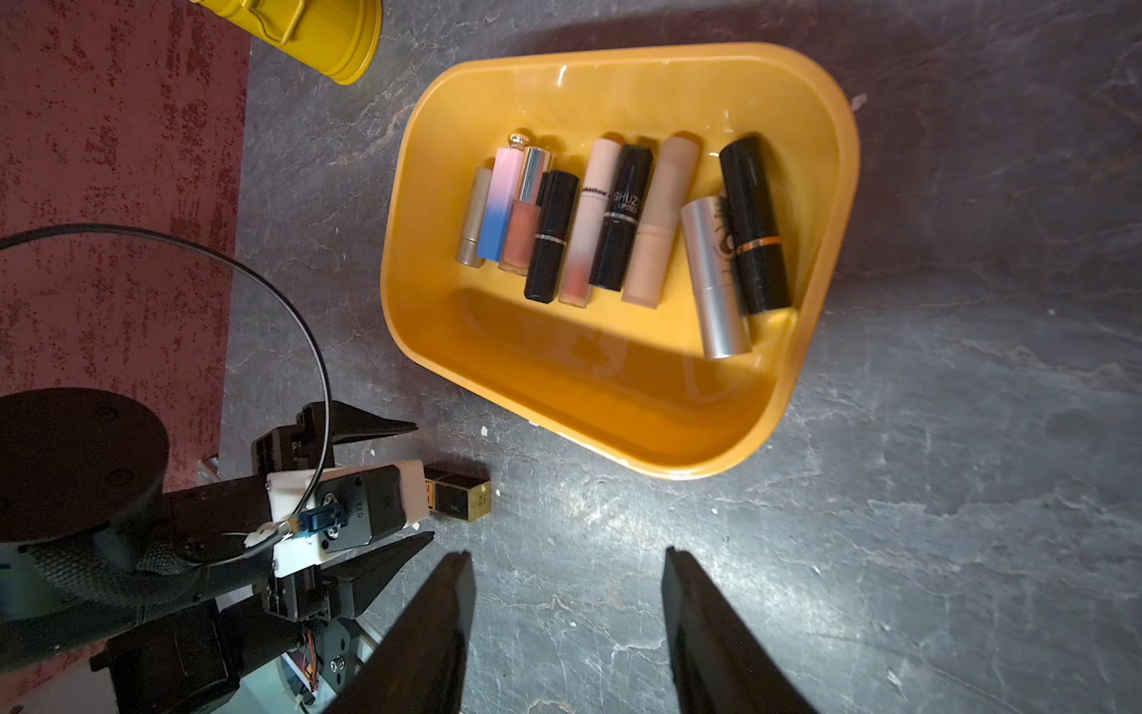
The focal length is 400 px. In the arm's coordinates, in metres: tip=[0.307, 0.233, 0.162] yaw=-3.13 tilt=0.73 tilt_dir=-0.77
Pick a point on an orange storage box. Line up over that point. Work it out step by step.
Orange storage box: at (617, 395)
Spot straight below the gripper: (674, 484)
Gap right in the picture ≈ -0.053 m
Gap up in the picture ≈ 0.029 m
Picture right, in the arm's axes = (cos(yaw), sin(yaw)) = (cos(-3.13), sin(-3.13)) = (-1.000, -0.012)
Picture up, in the arm's axes = (-sin(yaw), cos(yaw)) = (0.012, -1.000)
Move = gap right × picture right + gap up × picture up = -0.053 × (-1.000, -0.012) + 0.029 × (0.012, -1.000) = (0.053, -0.028) m
New position = tip + move = (0.307, 0.233) + (0.053, -0.028) = (0.360, 0.205) m
Distance to move = √(0.053² + (-0.028)²) = 0.060 m
Lined up already (within 0.02 m)? 0.060 ≥ 0.02, so no
